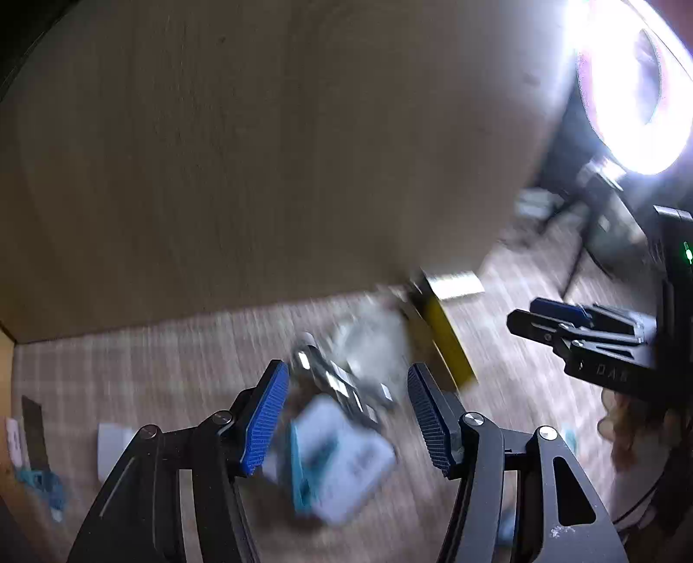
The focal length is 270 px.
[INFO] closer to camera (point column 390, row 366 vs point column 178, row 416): point column 178, row 416
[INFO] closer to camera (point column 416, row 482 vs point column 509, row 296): point column 416, row 482
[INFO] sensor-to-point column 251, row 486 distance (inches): 4.9
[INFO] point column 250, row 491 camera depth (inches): 4.8
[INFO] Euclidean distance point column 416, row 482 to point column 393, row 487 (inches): 0.6
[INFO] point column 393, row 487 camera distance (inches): 5.4
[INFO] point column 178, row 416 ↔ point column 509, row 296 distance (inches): 12.0
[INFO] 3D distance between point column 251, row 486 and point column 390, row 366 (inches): 5.0
